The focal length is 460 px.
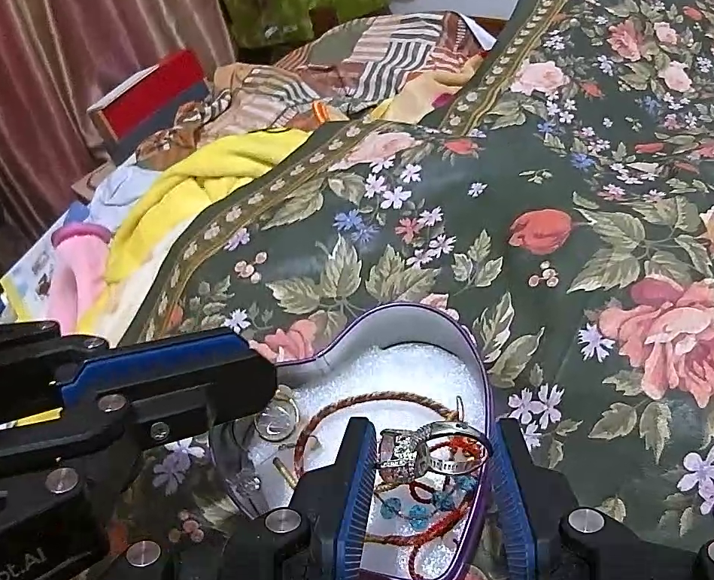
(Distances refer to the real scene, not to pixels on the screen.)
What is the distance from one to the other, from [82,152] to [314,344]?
152.6 cm

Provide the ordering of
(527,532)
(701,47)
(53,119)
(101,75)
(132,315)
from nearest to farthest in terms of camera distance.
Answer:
(527,532) → (132,315) → (701,47) → (53,119) → (101,75)

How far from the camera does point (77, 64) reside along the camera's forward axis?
1.208 meters

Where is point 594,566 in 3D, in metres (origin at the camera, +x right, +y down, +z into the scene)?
(0.038, 0.046, 0.059)

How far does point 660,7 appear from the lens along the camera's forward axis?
0.387 m

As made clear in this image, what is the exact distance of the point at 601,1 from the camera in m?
0.399

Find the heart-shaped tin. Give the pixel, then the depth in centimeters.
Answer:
(466, 348), 15.1 centimeters

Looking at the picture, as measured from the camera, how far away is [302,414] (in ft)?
0.514

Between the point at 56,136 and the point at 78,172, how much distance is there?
15.3cm

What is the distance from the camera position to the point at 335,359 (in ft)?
0.542

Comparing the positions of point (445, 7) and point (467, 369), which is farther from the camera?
point (445, 7)

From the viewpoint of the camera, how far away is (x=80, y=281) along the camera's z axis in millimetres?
483

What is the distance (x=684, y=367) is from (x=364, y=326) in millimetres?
116

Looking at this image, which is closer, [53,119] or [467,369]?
[467,369]

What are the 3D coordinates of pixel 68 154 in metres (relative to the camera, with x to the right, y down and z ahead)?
(-0.967, -0.452, 1.277)

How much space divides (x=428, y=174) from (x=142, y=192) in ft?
1.716

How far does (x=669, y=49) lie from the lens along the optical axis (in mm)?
382

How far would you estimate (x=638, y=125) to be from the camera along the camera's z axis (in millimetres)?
360
